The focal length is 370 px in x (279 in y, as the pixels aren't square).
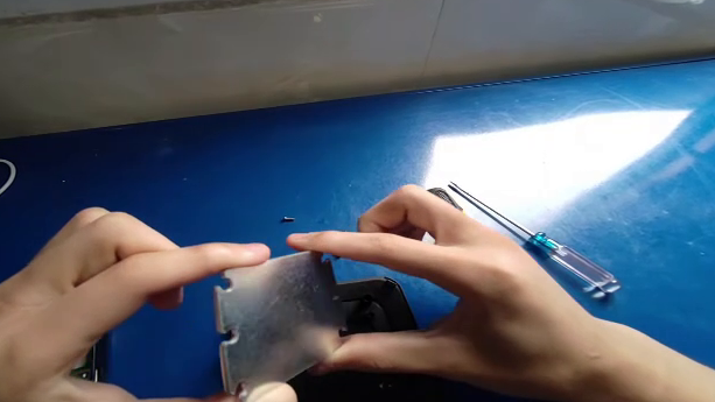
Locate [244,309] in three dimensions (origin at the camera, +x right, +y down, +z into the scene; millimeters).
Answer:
(-39, 48, 128)

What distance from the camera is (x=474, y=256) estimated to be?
16.2 cm

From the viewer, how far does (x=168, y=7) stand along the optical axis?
28.3cm

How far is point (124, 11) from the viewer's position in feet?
0.908

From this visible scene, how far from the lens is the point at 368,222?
0.614 ft

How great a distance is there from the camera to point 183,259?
0.114 meters

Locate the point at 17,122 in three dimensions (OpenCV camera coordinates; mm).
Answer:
(-379, -113, 347)

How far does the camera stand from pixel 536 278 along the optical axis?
167 mm

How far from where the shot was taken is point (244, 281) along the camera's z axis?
0.129m

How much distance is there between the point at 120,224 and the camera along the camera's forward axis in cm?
11.2

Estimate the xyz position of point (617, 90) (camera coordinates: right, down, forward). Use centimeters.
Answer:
(28.1, -16.4, 43.1)

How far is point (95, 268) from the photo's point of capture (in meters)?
0.109
